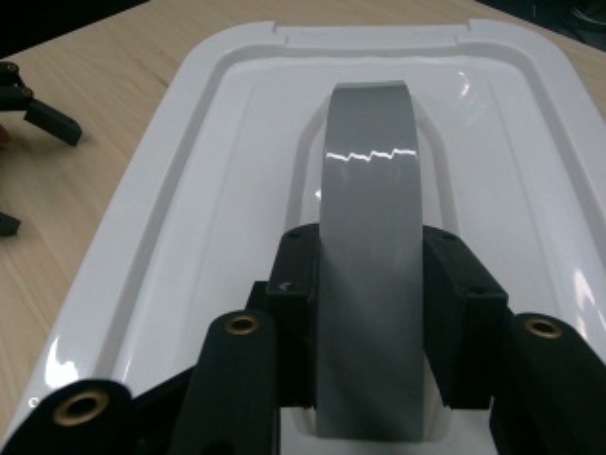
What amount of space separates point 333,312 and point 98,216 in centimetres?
27.5

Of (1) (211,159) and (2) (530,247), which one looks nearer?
(2) (530,247)

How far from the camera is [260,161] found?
0.644ft

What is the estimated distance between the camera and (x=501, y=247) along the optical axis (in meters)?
0.158

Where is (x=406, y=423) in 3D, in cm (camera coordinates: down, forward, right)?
(4.0, 8.4, 2.1)

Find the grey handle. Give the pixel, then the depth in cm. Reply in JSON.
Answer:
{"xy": [367, 178], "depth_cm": 9.8}

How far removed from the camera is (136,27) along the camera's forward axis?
47.4 centimetres

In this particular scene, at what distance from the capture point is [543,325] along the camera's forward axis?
0.219ft

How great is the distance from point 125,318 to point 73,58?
1.313 feet

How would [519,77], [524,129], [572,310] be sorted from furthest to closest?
1. [519,77]
2. [524,129]
3. [572,310]

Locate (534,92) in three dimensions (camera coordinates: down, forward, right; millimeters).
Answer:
(-69, 205, 118)

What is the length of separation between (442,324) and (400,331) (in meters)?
0.011

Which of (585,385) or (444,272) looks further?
(444,272)

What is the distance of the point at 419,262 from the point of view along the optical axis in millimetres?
88

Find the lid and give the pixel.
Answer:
[199,199]

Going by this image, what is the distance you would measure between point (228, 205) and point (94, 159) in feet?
0.727

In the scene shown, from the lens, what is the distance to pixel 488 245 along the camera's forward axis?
15.9 centimetres

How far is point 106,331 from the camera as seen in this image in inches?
5.78

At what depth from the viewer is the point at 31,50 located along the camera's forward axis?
0.462 meters
